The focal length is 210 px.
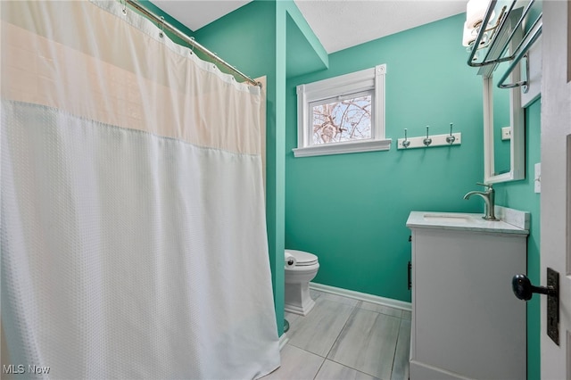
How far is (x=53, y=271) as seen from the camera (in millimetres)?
658

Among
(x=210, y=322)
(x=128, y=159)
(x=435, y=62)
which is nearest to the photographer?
(x=128, y=159)

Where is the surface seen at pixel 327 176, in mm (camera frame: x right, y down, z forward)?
(442, -144, 2240)

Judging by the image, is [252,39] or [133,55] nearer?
[133,55]

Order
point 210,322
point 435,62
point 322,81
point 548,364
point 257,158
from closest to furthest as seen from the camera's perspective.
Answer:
point 548,364 → point 210,322 → point 257,158 → point 435,62 → point 322,81

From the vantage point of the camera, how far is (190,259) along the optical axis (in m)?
1.00

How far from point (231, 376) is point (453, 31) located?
2.88 metres

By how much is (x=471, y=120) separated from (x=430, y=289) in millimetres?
1389

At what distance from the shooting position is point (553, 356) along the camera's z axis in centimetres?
47

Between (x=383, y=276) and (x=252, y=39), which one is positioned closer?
(x=252, y=39)

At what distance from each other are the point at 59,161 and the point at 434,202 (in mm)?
2273

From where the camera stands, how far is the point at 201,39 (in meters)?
1.86

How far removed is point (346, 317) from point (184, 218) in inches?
62.3

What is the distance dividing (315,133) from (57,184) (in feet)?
6.96

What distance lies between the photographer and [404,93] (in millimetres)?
1913

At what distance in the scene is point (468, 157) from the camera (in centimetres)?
170

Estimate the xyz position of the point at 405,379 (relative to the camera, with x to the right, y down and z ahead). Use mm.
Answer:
(671, 1060, 1199)

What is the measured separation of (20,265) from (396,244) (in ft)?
7.25

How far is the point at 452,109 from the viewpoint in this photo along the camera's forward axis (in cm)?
174

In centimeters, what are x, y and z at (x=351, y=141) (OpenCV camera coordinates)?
(66, -49, 214)

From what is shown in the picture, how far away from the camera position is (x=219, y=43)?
1.71 meters

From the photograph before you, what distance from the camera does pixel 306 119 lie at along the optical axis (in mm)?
2404

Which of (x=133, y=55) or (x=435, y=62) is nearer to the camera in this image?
(x=133, y=55)
